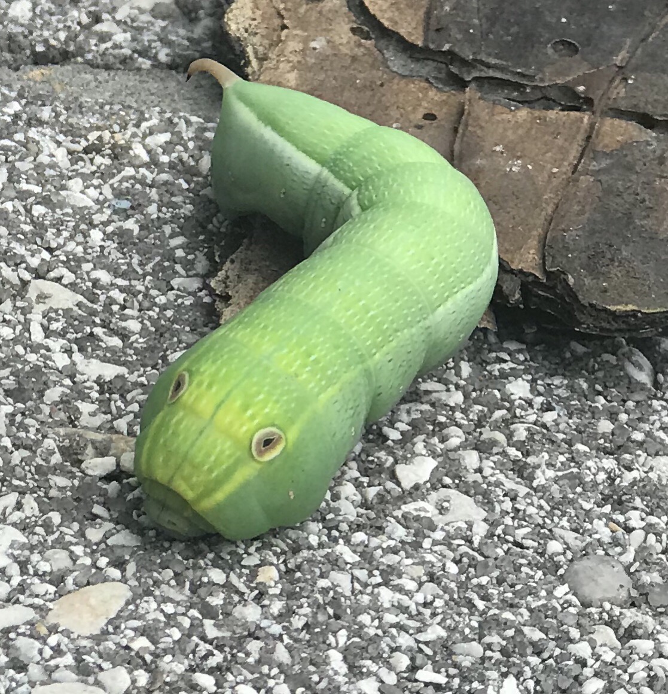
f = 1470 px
Input: What's the z-distance of the pebble at (90, 607) from the camera?
Output: 12.2cm
Input: Estimate depth: the caterpillar at (315, 315).
Output: 13.1cm
Input: depth from camera for the point at (249, 206)
Output: 16.2cm
Input: Please compute the straight-line distance between the pebble at (90, 607) and the caterpillar at (315, 315).
Output: 3.2cm
Input: Find the depth of the point at (15, 426).
Output: 13.9cm
Input: How do the point at (397, 381) and the point at (592, 106) compare, which is closer to the camera?
Output: the point at (397, 381)
Input: How far is the point at (249, 206) located from the point at (15, 426)?
Output: 3.8cm
